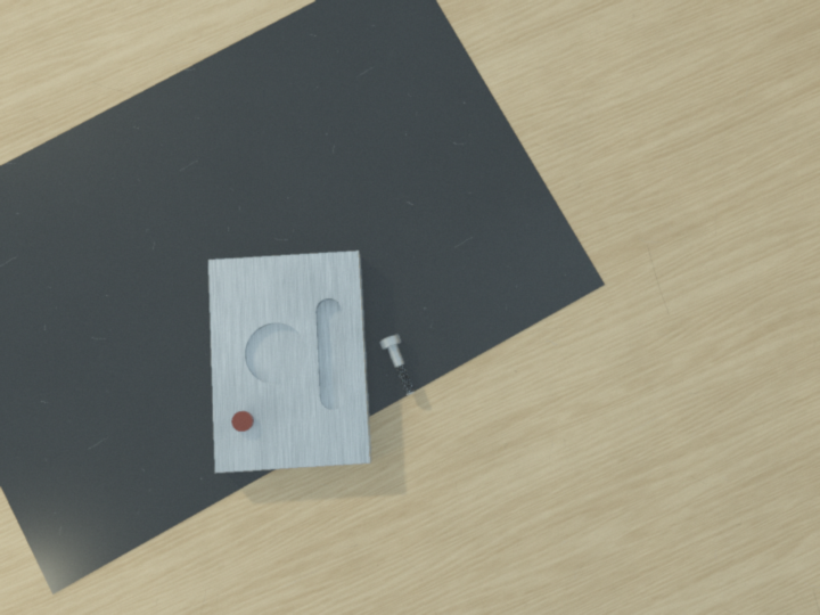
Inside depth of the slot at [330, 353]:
8 mm
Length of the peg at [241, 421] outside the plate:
6 mm
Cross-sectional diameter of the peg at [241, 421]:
15 mm
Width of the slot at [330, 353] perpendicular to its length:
19 mm
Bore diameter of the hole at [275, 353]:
45 mm
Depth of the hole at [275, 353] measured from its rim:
5 mm
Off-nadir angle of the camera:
7 degrees
